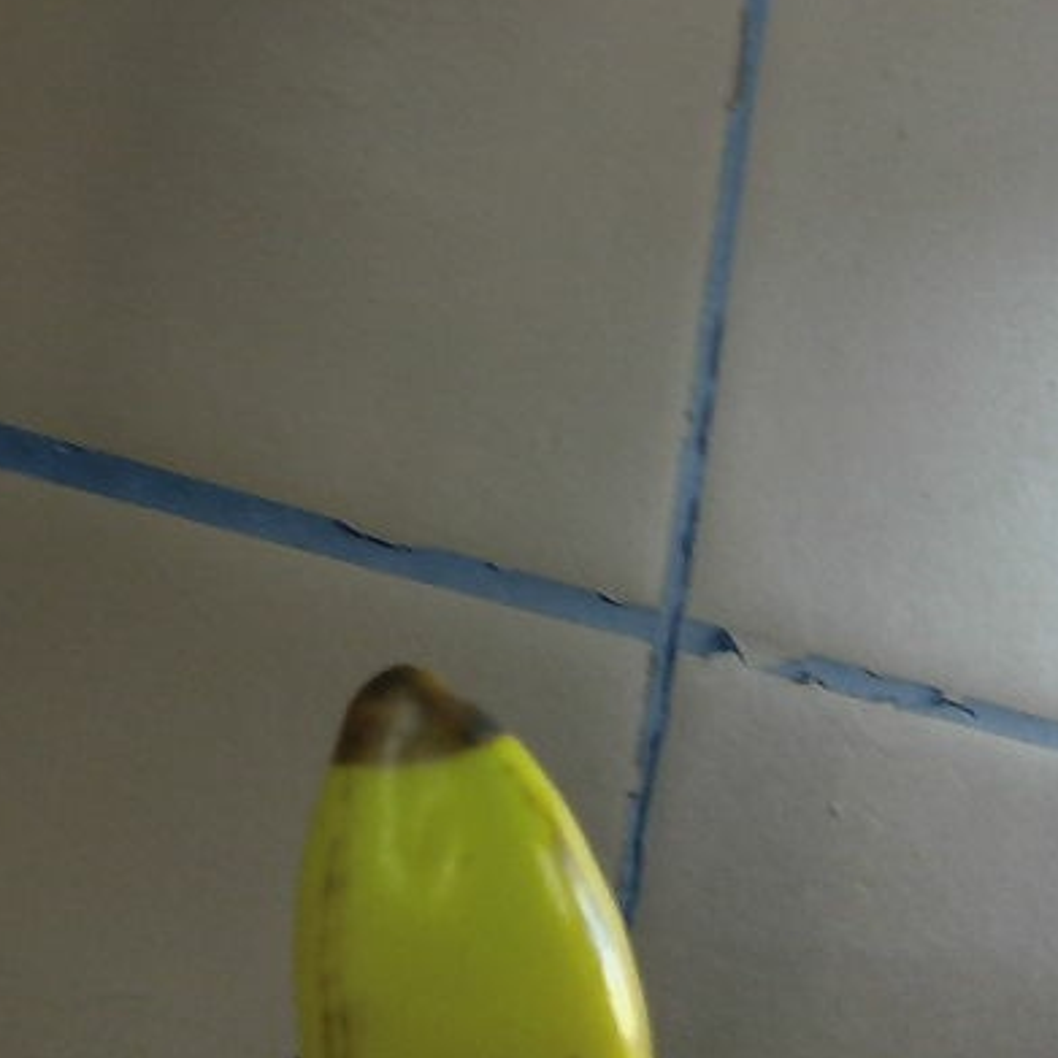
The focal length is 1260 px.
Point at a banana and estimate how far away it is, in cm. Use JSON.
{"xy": [464, 967], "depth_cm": 12.7}
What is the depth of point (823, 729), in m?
0.404
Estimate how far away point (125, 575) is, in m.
0.293
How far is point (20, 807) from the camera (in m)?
0.279
